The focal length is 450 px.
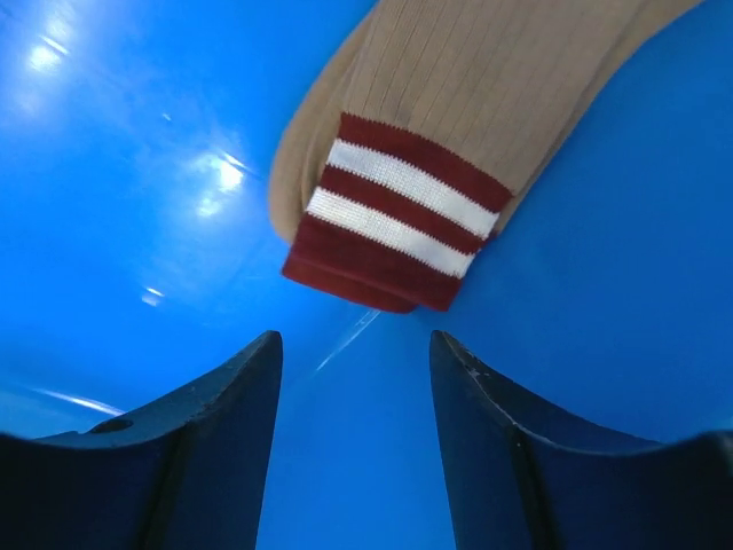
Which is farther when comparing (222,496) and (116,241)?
(116,241)

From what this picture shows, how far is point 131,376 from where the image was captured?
232 millimetres

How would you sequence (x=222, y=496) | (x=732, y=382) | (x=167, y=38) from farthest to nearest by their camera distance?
(x=167, y=38)
(x=732, y=382)
(x=222, y=496)

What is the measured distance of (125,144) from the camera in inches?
6.53

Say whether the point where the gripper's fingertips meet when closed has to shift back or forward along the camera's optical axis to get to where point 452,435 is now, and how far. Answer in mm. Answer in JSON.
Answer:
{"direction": "back", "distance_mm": 39}

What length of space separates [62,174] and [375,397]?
0.524 feet

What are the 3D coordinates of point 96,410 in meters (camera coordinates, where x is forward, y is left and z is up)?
(0.238, 0.145, -0.071)

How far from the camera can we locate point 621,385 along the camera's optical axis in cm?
13.3

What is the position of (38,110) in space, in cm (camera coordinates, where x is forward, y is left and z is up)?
(15.6, 11.5, 5.9)

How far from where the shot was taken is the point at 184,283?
204 mm

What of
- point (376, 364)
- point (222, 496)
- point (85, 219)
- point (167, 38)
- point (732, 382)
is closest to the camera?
point (222, 496)

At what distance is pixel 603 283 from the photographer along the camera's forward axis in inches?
5.81

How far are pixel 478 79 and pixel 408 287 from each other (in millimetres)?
85

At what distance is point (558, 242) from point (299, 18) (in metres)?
0.120

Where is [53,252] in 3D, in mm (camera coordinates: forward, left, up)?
(187, 132, 11)

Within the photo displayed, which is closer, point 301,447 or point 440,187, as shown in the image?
point 440,187

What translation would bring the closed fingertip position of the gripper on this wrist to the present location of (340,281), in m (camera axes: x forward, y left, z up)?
(0.039, 0.007, 0.019)

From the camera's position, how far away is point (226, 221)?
0.189 m

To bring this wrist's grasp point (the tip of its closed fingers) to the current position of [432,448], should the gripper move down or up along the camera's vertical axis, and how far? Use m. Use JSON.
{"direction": "down", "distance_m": 0.048}

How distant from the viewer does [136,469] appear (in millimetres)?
50

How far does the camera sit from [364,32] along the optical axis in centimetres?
15.1

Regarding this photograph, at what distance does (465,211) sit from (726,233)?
3.28 inches

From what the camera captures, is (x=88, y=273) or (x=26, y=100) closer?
(x=26, y=100)

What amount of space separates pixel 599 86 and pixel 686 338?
3.86 inches

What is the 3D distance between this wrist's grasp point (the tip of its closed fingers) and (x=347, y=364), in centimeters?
8.8

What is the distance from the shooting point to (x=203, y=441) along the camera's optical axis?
0.233ft

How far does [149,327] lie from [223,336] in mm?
35
